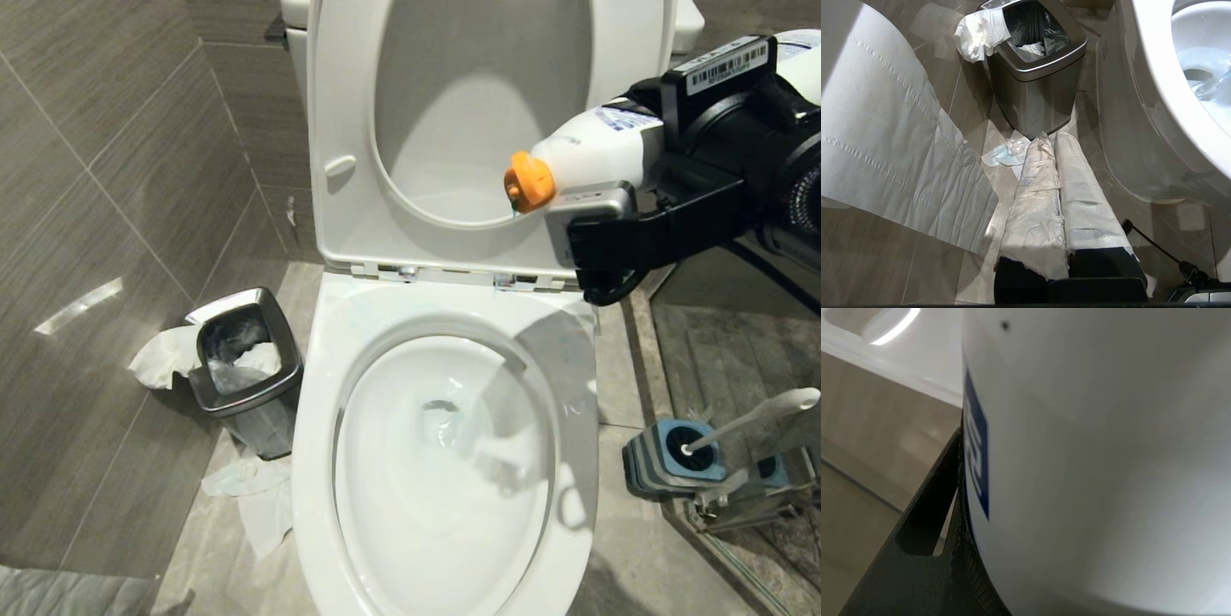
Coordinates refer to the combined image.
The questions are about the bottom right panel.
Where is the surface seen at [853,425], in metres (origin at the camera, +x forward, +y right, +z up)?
(0.653, -0.272, 0.057)

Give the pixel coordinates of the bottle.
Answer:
(1166, 453)

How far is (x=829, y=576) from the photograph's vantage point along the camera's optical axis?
773 millimetres

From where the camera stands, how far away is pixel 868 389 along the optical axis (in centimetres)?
62.3

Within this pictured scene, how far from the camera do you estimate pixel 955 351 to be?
248mm

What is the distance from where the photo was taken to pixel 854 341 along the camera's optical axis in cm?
26.0

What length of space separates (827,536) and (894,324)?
60.4 centimetres

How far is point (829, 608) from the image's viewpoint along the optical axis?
797mm

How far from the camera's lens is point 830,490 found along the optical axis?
2.293 feet

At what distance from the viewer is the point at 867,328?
0.832 feet

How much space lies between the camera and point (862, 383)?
0.623 m

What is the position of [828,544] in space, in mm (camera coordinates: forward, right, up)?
(746, -357, -148)
